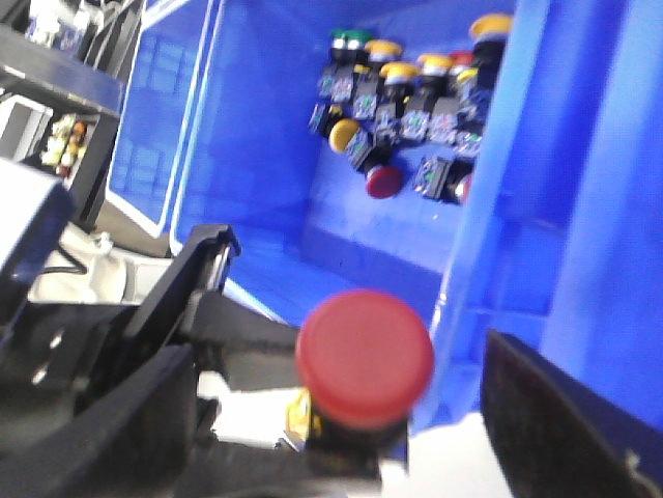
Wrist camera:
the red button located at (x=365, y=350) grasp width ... 0.04 m
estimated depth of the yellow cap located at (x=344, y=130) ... 0.53 m
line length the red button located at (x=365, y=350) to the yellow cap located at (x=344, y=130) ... 0.42 m
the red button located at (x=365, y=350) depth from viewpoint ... 0.13 m
